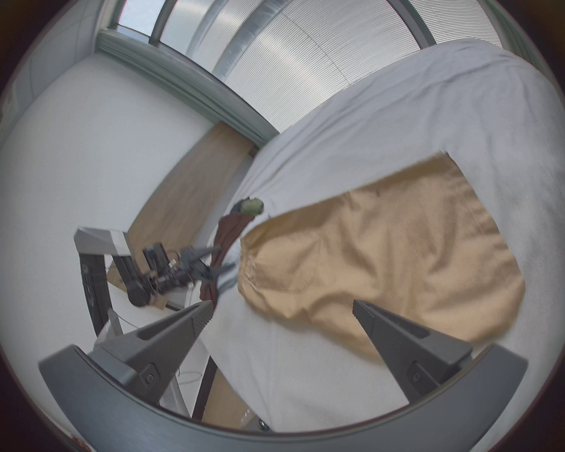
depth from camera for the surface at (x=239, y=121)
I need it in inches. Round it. 45 inches, roughly.
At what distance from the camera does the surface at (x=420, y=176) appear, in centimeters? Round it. I'd say 18 centimeters.
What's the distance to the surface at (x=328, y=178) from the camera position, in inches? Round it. It's roughly 15 inches from the lens.
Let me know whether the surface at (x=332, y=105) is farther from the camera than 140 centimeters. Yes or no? No
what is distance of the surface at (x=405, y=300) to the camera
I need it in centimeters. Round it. Maybe 14 centimeters.
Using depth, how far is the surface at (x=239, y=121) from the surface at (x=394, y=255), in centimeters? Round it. 146 centimeters
